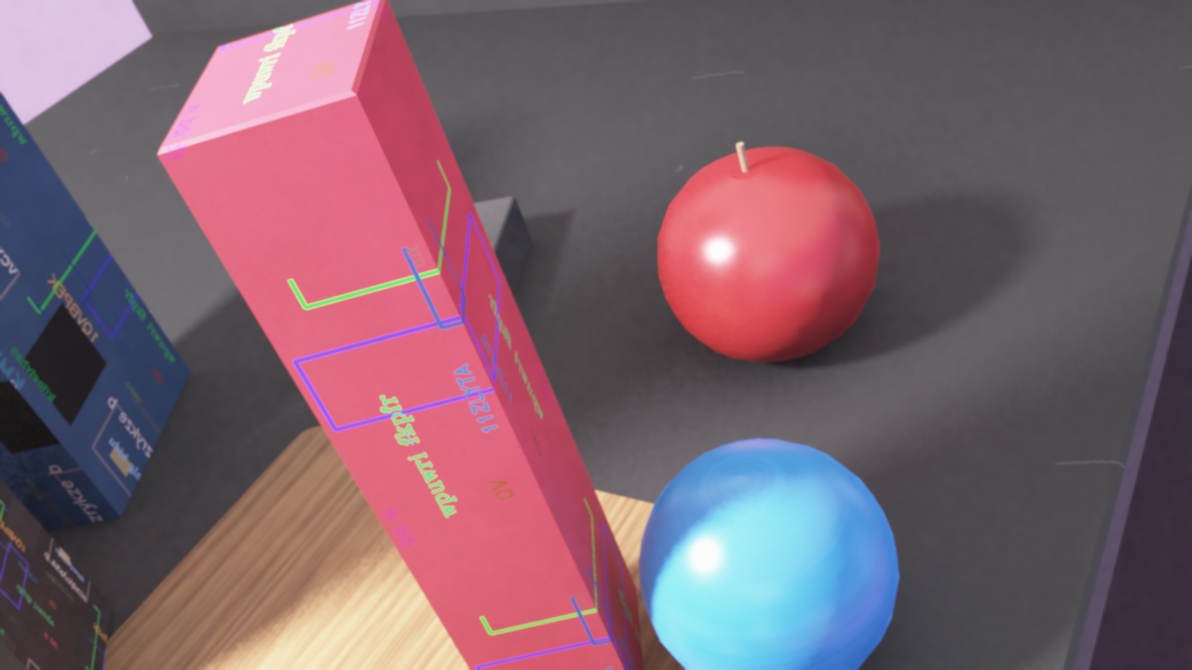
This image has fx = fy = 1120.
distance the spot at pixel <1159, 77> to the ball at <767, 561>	336 mm
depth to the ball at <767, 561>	260 mm
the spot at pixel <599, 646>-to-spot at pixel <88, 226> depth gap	183 mm
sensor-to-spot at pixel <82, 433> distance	436 mm
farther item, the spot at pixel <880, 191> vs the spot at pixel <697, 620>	the spot at pixel <880, 191>
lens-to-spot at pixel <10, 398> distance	409 mm
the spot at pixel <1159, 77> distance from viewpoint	476 mm
